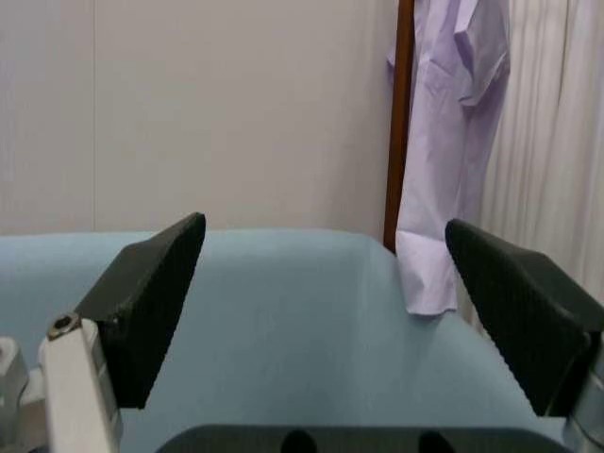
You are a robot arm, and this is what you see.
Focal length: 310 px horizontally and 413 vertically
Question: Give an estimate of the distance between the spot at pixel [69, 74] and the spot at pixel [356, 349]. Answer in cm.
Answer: The distance is about 70.3 centimeters.

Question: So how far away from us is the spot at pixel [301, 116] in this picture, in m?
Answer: The spot at pixel [301, 116] sits about 0.771 meters away.

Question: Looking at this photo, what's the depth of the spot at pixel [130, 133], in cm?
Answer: The depth is 56.7 centimeters.

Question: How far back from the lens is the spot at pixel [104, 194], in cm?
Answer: It's about 55.8 centimeters away.

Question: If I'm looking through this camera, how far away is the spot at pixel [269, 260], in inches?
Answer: Roughly 25.6 inches from the viewpoint.

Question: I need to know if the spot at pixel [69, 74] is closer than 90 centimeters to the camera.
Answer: Yes.

